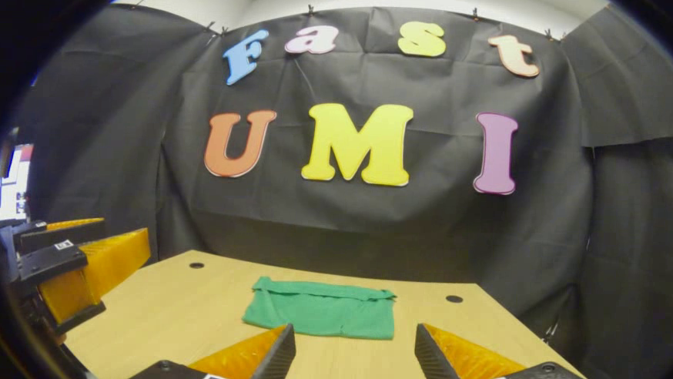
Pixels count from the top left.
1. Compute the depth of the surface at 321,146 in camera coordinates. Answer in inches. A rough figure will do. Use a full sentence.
Measured from the camera, the surface at 321,146 is 32 in away.
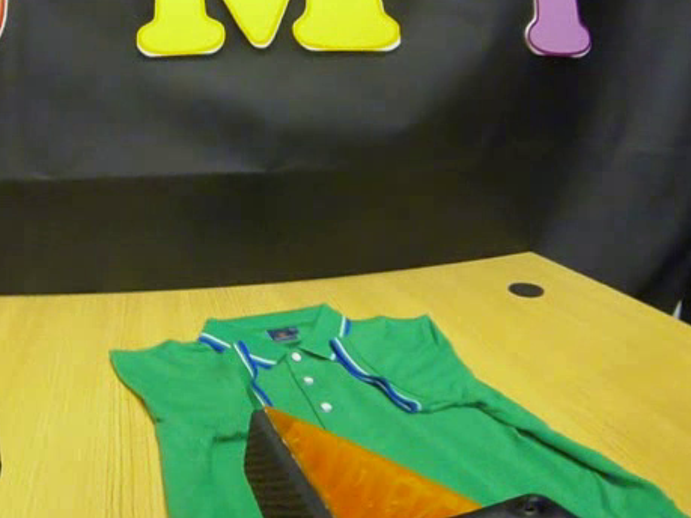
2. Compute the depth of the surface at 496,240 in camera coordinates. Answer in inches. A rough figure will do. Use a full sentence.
Measured from the camera, the surface at 496,240 is 35 in away.
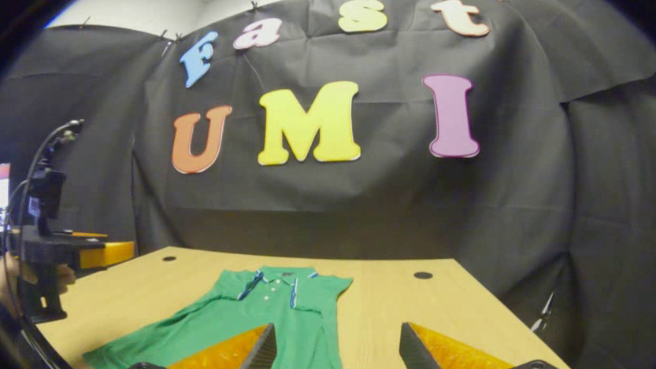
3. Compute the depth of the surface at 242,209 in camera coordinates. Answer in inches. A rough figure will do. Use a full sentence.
Measured from the camera, the surface at 242,209 is 33 in away.
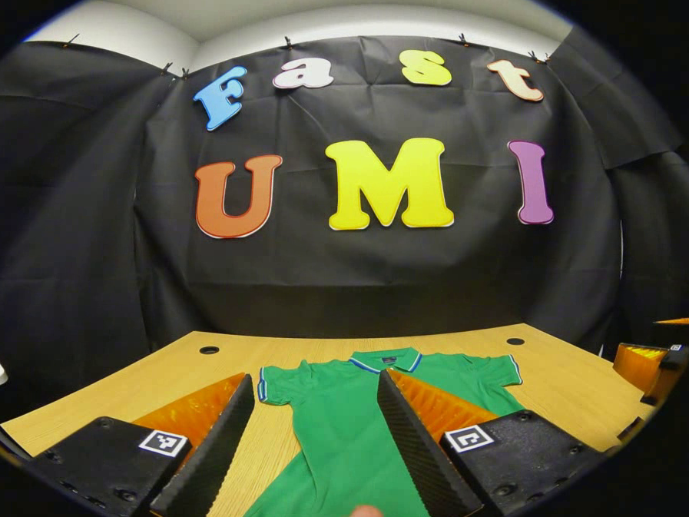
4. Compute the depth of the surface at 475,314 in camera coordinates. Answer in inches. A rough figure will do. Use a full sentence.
Measured from the camera, the surface at 475,314 is 28 in away.
